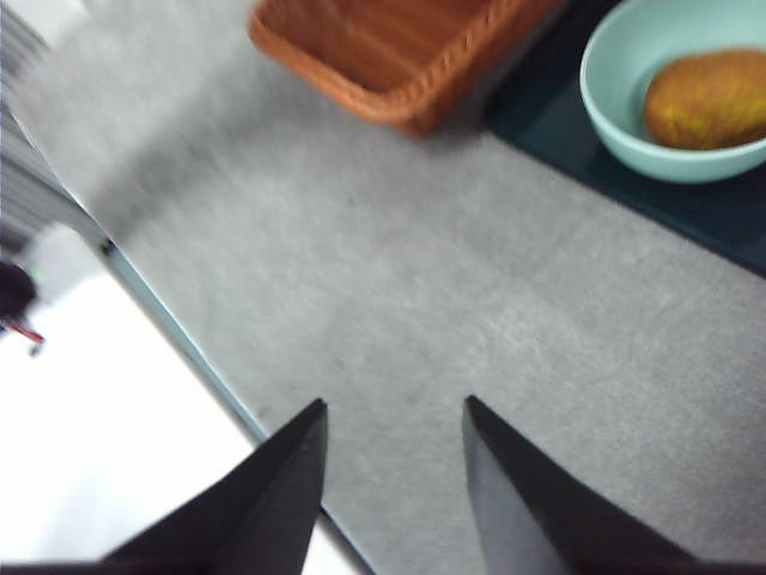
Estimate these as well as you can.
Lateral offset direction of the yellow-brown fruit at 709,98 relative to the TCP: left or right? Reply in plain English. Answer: The side of the gripper that the yellow-brown fruit at 709,98 is on is the right.
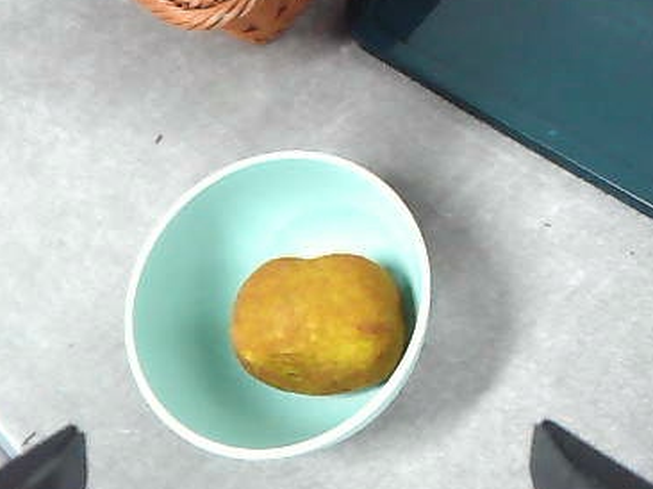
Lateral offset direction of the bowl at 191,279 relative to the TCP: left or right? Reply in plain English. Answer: The side of the gripper that the bowl at 191,279 is on is the left.
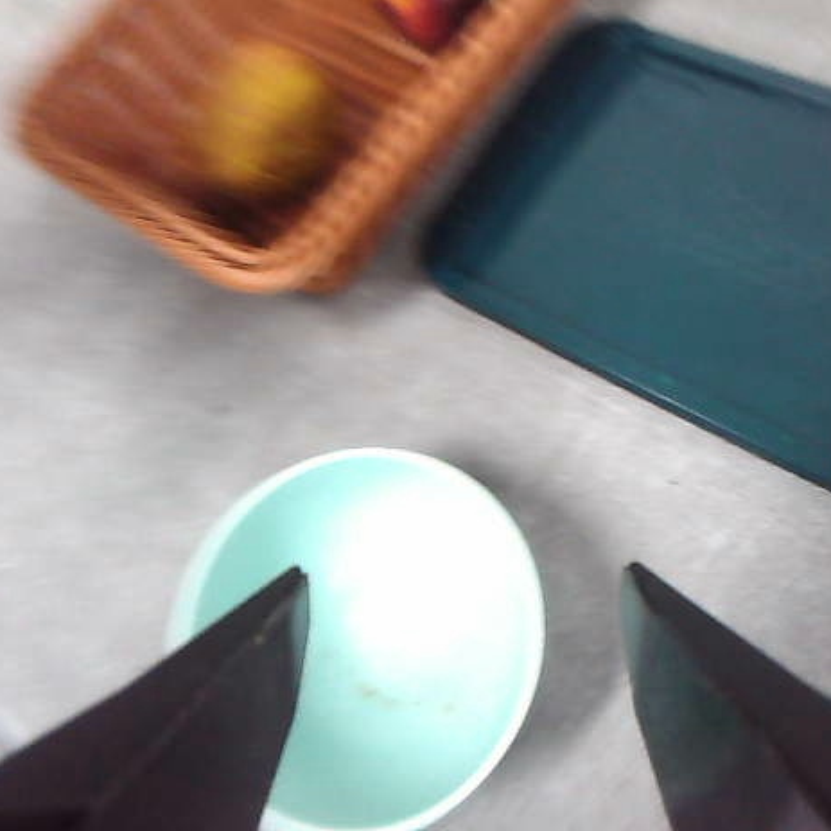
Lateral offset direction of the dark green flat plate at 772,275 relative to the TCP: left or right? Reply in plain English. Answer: The side of the gripper that the dark green flat plate at 772,275 is on is the right.
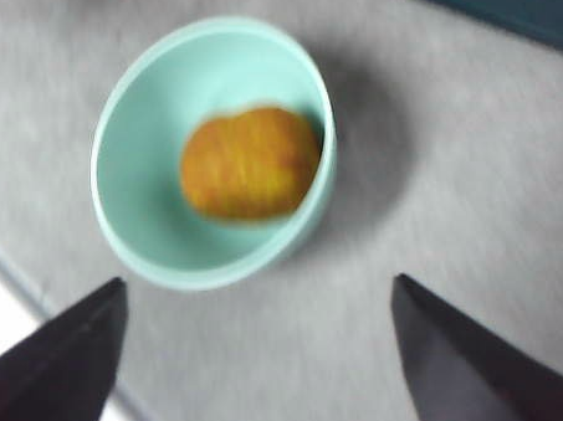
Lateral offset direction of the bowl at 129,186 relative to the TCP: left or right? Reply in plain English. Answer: The side of the gripper that the bowl at 129,186 is on is the left.
